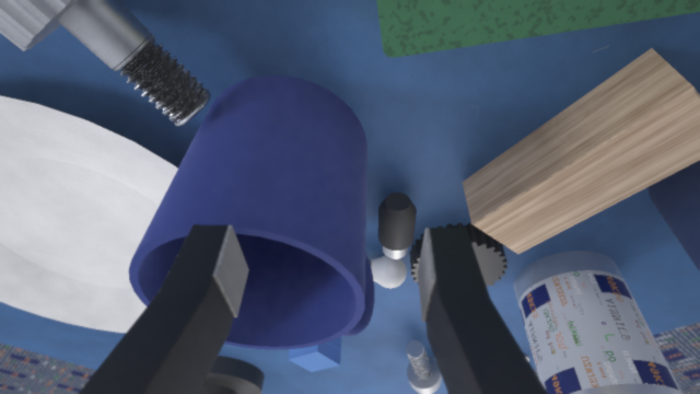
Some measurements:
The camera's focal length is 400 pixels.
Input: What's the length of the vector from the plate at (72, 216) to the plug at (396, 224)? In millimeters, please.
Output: 198 millimeters.
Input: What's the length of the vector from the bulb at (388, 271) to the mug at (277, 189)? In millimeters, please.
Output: 141 millimeters.
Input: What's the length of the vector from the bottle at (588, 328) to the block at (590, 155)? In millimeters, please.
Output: 113 millimeters.
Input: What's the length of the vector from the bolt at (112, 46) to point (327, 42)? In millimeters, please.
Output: 78 millimeters.
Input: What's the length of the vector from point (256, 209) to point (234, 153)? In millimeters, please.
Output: 28 millimeters.
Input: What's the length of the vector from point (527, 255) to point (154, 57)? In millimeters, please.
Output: 237 millimeters.
